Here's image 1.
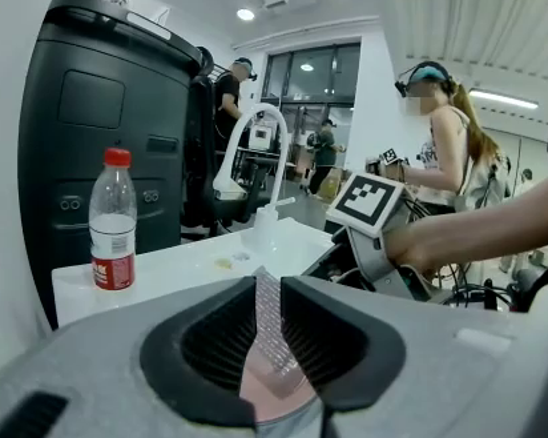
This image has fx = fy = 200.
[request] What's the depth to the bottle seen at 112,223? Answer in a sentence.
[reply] From the viewpoint of this photo, the bottle seen at 112,223 is 0.21 m away.
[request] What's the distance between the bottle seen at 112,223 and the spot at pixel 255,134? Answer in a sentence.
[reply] The estimated distance from the spot at pixel 255,134 to the bottle seen at 112,223 is 3.49 m.
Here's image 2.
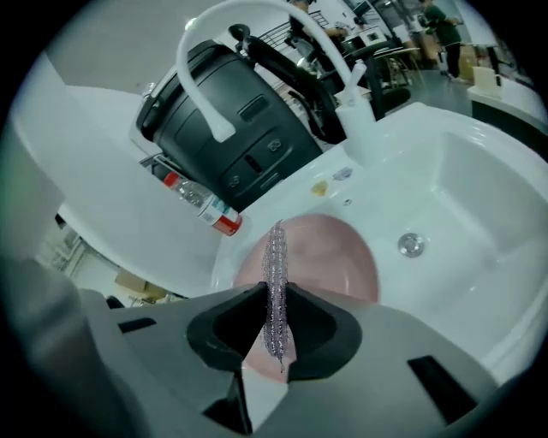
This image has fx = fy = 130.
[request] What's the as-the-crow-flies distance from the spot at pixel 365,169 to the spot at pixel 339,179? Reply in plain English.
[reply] Straight-line distance, the spot at pixel 365,169 to the spot at pixel 339,179: 0.05 m.
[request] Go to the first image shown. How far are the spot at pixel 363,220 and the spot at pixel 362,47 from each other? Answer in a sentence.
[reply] From the spot at pixel 363,220 to the spot at pixel 362,47 it is 5.70 m.
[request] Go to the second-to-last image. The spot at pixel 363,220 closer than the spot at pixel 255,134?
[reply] Yes.
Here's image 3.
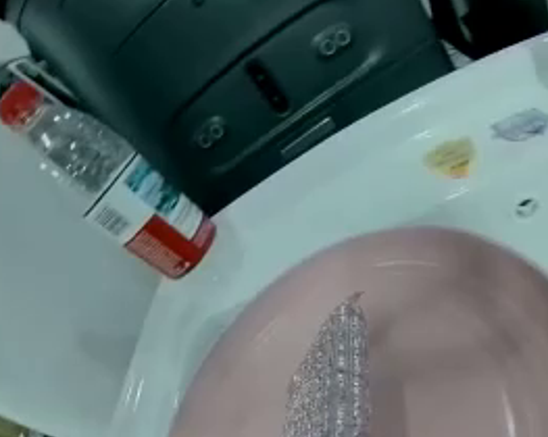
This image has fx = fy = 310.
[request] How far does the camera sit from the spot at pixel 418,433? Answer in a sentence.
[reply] Seen from the camera, the spot at pixel 418,433 lies at a depth of 0.11 m.
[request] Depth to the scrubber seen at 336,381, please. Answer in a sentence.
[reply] From the viewpoint of this photo, the scrubber seen at 336,381 is 0.10 m away.
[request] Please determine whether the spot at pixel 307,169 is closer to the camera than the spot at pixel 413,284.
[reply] No.
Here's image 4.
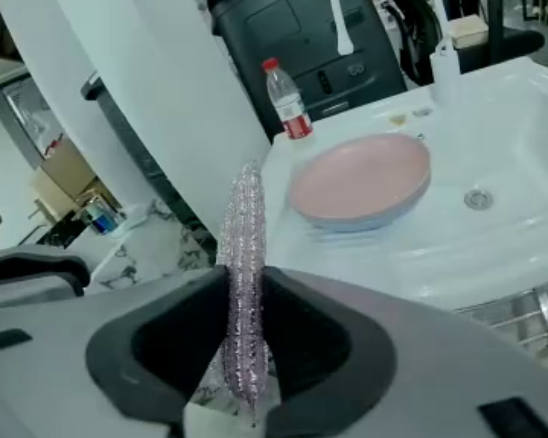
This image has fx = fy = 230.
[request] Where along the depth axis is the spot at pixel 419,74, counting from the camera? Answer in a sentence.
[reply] The spot at pixel 419,74 sits 0.78 m from the camera.
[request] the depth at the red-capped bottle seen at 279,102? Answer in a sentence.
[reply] Relative to the camera, the red-capped bottle seen at 279,102 sits at a depth of 0.46 m.
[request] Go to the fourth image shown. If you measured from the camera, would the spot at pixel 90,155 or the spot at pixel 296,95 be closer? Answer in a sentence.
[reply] Depth-wise, of the spot at pixel 90,155 and the spot at pixel 296,95, the nearer is the spot at pixel 296,95.
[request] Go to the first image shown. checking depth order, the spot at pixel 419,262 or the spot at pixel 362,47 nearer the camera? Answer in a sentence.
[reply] Between the spot at pixel 362,47 and the spot at pixel 419,262, the nearer to the camera turns out to be the spot at pixel 419,262.
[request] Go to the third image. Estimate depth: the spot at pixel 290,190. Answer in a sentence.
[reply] The distance between the lens and the spot at pixel 290,190 is 0.28 m.
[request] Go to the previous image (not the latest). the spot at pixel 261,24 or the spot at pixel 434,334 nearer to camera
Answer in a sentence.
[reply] Comparing how far the spot at pixel 261,24 and the spot at pixel 434,334 are from the camera, the nearer is the spot at pixel 434,334.
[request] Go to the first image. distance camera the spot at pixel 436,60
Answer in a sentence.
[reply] The distance from the camera to the spot at pixel 436,60 is 1.90 m.
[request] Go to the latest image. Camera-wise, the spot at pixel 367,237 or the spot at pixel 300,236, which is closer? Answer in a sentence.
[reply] Of the two, the spot at pixel 367,237 and the spot at pixel 300,236, the one nearest the camera is the spot at pixel 367,237.
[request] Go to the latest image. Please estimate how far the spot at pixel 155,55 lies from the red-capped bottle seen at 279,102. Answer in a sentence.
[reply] Taking depth into account, the spot at pixel 155,55 and the red-capped bottle seen at 279,102 are 0.28 m apart.
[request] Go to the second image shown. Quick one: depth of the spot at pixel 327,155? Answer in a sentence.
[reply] Looking through the camera, the spot at pixel 327,155 is about 0.27 m away.
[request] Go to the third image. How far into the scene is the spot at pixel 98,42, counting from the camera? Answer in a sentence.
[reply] The camera sees the spot at pixel 98,42 at a depth of 0.46 m.
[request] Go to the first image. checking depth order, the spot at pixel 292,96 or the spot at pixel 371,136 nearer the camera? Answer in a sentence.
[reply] Between the spot at pixel 292,96 and the spot at pixel 371,136, the one that comes first in depth is the spot at pixel 371,136.
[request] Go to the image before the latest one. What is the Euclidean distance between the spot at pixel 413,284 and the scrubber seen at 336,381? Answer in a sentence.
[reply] A straight line from the spot at pixel 413,284 to the scrubber seen at 336,381 would be 0.08 m long.
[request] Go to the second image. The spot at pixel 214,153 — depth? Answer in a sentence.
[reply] The camera sees the spot at pixel 214,153 at a depth of 0.46 m.
